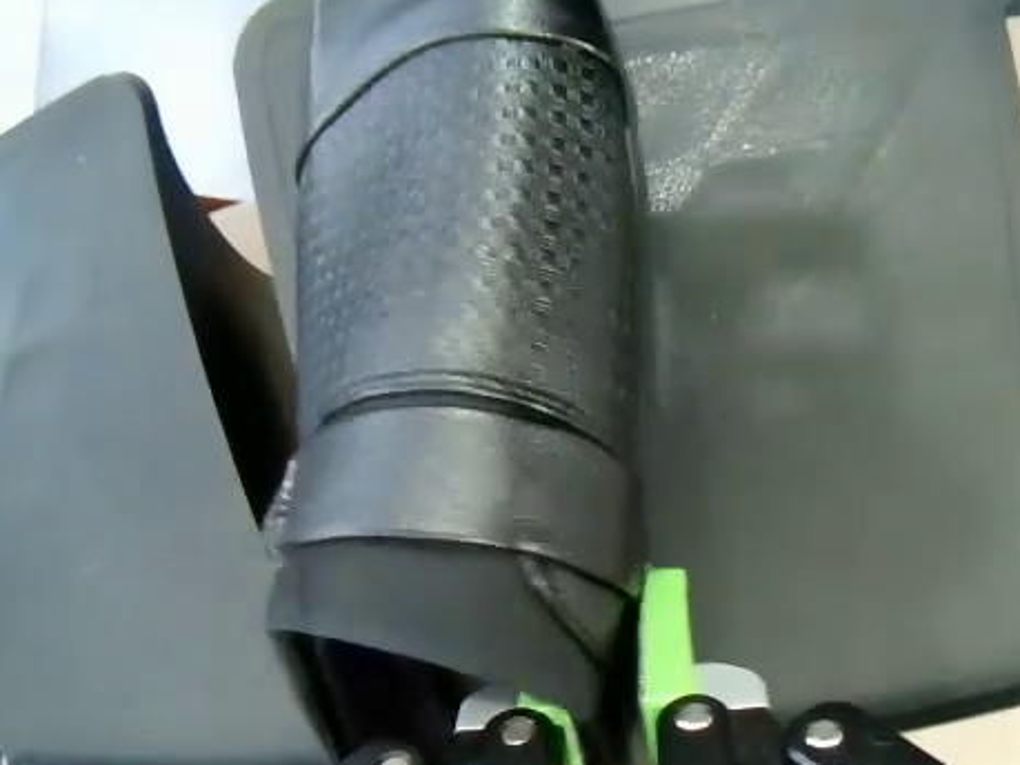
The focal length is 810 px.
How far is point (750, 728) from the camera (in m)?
0.106
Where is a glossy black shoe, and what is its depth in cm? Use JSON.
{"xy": [472, 281], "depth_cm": 12.9}
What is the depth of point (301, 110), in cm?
19.9
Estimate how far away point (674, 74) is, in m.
0.193
